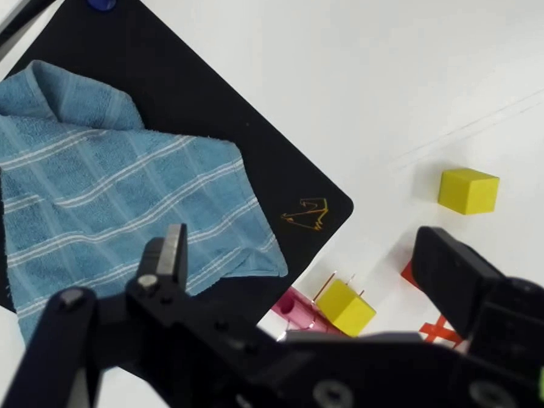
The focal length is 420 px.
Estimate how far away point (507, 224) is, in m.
0.65
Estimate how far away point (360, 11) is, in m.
0.49
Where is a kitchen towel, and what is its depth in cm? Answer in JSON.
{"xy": [105, 178], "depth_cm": 46.7}
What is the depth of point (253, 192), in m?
0.52
